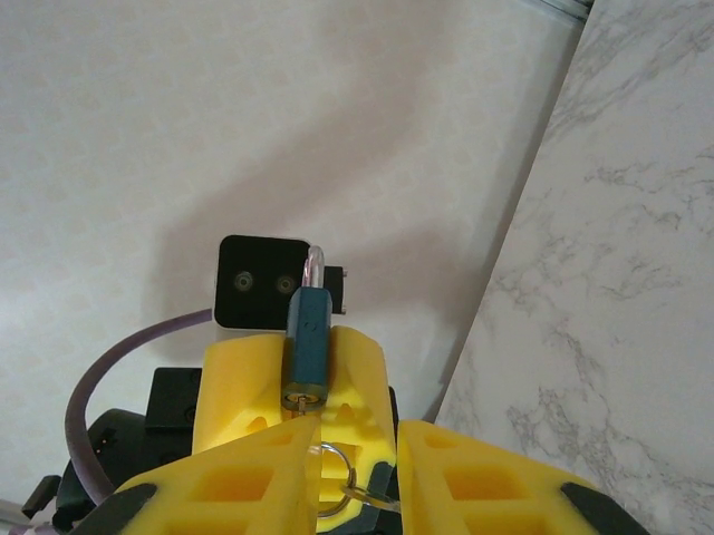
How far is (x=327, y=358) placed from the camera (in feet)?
0.333

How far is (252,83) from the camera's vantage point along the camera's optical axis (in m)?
0.631

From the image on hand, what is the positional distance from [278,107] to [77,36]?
0.283 meters

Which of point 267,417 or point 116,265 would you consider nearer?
point 267,417

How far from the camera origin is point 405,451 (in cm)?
7.9

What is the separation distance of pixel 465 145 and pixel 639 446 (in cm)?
50.0

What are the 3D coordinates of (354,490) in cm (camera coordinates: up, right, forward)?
(-5.8, -0.1, 11.4)

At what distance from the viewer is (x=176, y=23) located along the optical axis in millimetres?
612

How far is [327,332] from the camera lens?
103 millimetres

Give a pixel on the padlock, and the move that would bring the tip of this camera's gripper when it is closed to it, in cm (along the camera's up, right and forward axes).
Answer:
(307, 330), offset (2.2, -1.2, 0.8)

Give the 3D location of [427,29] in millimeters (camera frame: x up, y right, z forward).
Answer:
(367, 108, 661)

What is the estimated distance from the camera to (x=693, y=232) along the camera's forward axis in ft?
1.020

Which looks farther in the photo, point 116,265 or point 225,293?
point 116,265

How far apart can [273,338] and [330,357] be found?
0.046ft

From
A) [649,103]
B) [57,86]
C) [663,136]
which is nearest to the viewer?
[663,136]

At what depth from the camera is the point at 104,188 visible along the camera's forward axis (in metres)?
0.610

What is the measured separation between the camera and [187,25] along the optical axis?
61.4 cm

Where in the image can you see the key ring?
[331,474]

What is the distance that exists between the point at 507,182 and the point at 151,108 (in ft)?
1.773
